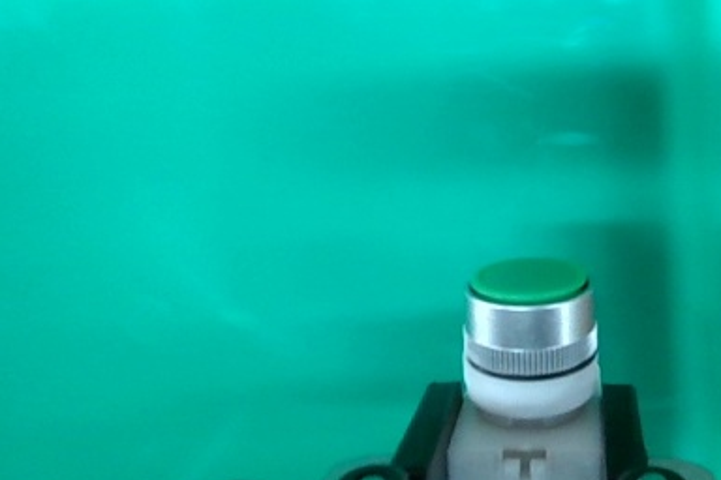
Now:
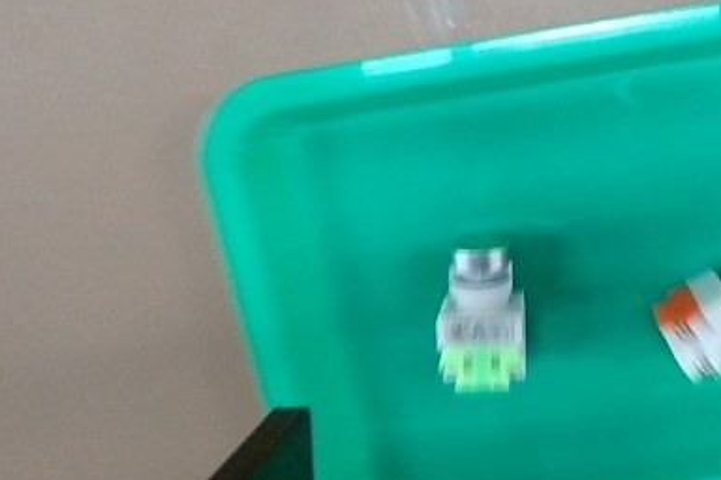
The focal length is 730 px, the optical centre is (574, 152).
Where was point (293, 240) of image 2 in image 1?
out of view
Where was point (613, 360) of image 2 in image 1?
[211, 402]
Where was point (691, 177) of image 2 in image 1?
[316, 142]
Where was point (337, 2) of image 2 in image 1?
out of view
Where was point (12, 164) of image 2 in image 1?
out of view
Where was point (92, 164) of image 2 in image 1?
out of view
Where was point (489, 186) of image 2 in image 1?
[19, 128]
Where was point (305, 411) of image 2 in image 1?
on the gripper
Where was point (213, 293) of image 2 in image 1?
out of view
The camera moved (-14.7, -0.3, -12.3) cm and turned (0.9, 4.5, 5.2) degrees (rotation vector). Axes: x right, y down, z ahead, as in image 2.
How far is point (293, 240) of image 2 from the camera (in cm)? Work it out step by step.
Same point in image 1: out of view, so can't triangulate
Depth ≈ 31.8 cm
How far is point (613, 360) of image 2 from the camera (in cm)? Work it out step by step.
Same point in image 1: (211, 402)
Lens distortion: small
With the camera's turn undone = (211, 402) rotated by (-0.9, -4.5, -5.2) degrees = (160, 462)
Shift in x = 160 - 613 = -453 px
Pixels from centre = 160 - 574 = -414 px
Depth = (focal length * move right - pixels from centre * move ahead) / shift = (730 * (-14.7) - (-414) * (-12.3)) / (-453) = (-10731 - 5092.2) / (-453) = -15823.2 / (-453) = 34.9 cm
